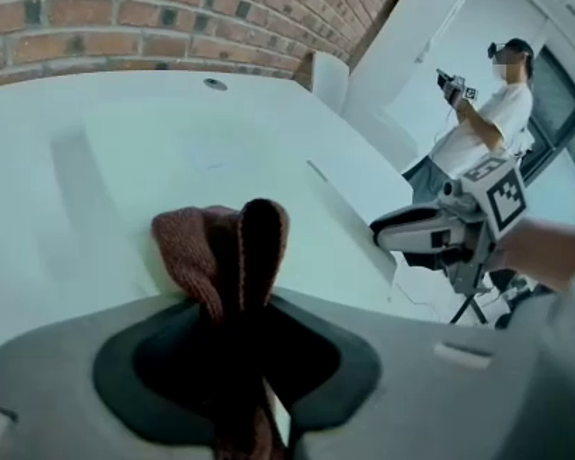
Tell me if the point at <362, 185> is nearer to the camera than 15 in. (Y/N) N
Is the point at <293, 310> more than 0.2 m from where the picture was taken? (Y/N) N
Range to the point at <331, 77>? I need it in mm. about 857 mm
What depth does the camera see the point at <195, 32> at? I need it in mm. about 307 mm
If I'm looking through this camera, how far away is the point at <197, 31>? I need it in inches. about 12.0 in
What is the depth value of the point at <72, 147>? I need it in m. about 0.148 m
